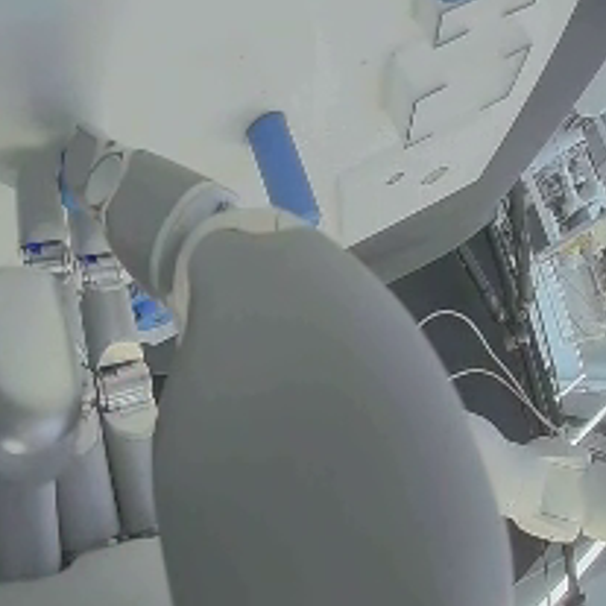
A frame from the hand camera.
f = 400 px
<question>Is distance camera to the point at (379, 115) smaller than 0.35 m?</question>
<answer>yes</answer>
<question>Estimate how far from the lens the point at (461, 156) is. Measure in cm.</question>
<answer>31.7</answer>
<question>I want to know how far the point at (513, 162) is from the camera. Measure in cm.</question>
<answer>43.2</answer>
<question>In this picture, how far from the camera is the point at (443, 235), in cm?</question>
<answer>60.8</answer>
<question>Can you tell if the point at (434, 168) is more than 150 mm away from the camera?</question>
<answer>yes</answer>
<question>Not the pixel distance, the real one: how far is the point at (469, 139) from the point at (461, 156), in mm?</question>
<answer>28</answer>
